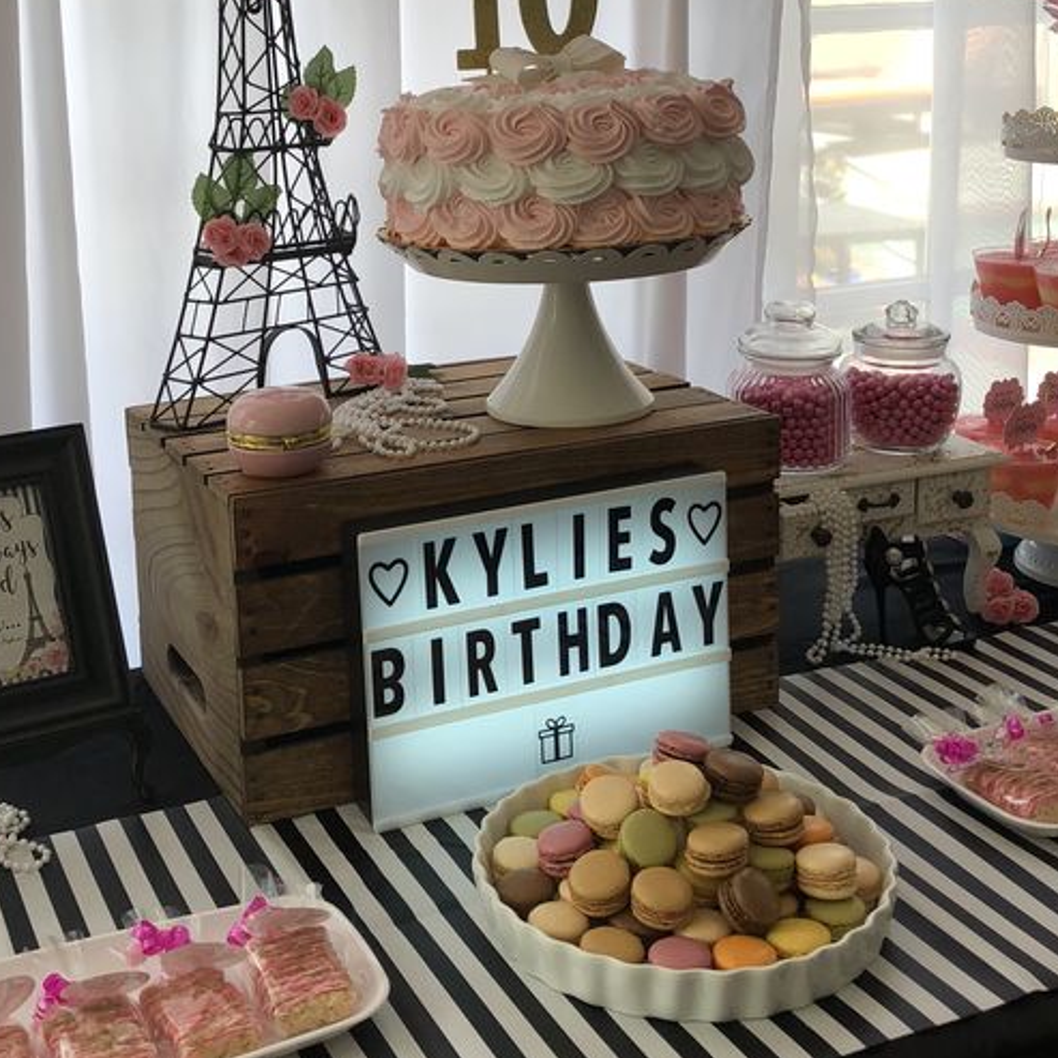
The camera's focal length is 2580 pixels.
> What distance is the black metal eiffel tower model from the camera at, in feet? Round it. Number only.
7
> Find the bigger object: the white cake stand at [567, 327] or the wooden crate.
wooden crate
